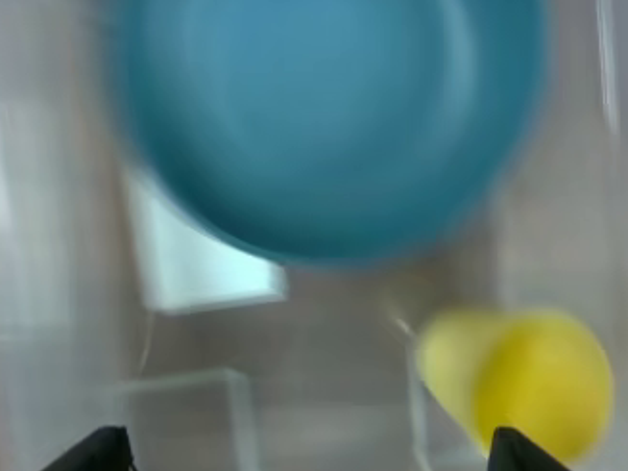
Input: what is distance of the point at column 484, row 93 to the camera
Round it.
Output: 32 cm
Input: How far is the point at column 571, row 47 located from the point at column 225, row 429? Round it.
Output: 31 cm
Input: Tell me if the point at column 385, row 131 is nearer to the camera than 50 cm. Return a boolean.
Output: true
